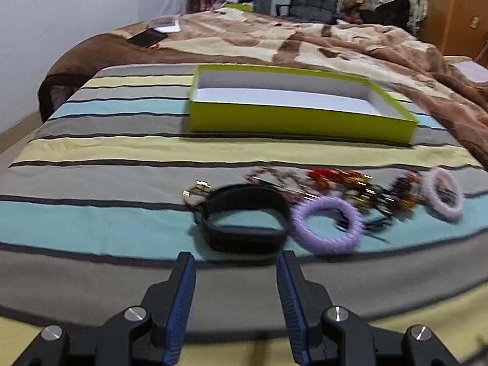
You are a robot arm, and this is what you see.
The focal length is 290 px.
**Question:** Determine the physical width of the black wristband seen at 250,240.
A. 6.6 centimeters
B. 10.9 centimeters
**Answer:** A.

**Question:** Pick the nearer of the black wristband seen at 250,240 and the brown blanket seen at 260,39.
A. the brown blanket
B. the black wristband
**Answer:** B.

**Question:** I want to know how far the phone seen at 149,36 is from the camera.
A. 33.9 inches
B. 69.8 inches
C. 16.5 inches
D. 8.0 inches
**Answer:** A.

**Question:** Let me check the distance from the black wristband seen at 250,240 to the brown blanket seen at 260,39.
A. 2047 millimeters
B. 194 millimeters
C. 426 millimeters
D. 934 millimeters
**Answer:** D.

